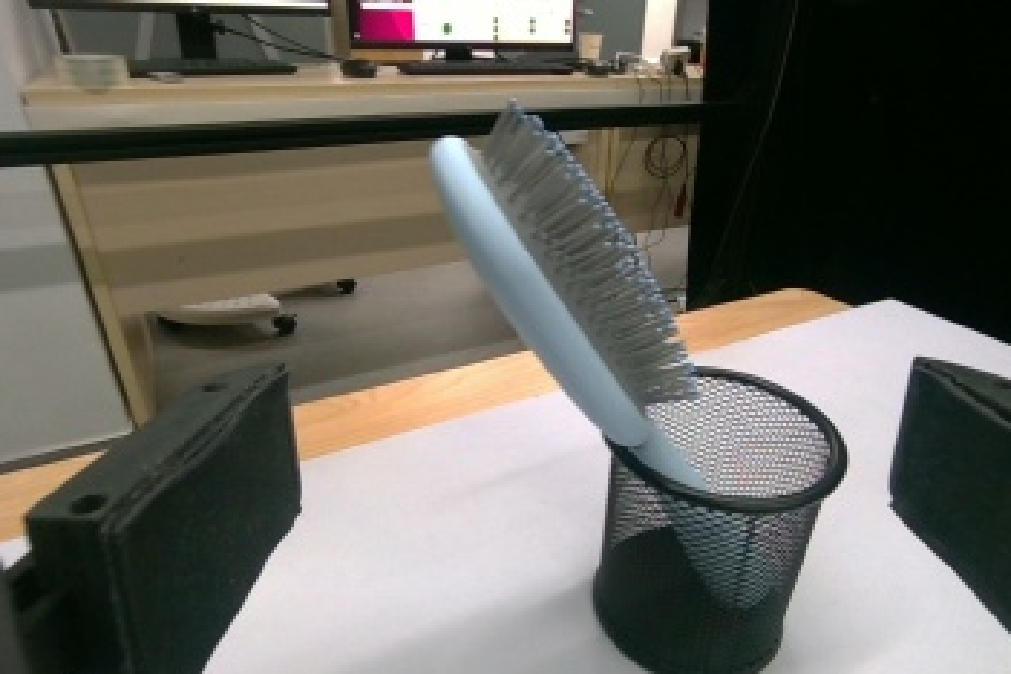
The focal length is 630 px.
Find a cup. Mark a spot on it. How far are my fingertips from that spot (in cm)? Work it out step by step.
Where the fingertips would meet: pixel (581, 386), depth ≈ 11.4 cm
Cup: pixel (704, 545), depth ≈ 21.4 cm
Forward = object depth - fingertip depth = 21.4 - 11.4 = 10.0 cm
Right of the fingertips ≈ 5.1 cm
Down from the fingertips ≈ 6.1 cm
Distance = √(forward² + right² + down²) = √(10.0² + 5.1² + 6.1²) = 12.8 cm
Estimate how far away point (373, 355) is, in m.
1.77
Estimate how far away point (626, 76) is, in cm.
156.5
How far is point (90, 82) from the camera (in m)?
1.05
